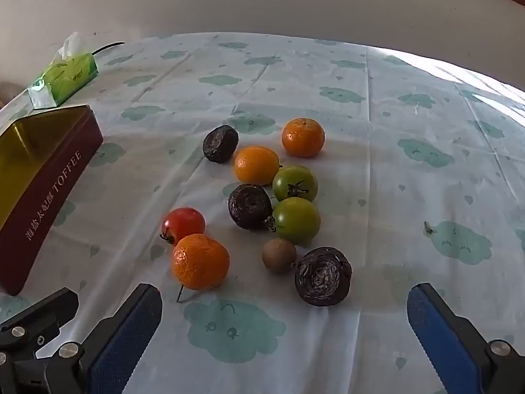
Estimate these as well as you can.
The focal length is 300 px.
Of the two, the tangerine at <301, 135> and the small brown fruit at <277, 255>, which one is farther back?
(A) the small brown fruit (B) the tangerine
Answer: B
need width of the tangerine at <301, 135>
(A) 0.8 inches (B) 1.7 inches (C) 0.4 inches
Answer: B
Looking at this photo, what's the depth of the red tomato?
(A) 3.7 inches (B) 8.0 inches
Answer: B
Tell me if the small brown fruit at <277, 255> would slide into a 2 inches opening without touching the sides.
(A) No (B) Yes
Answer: B
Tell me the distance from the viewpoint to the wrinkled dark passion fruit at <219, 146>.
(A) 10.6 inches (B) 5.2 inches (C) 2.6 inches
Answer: A
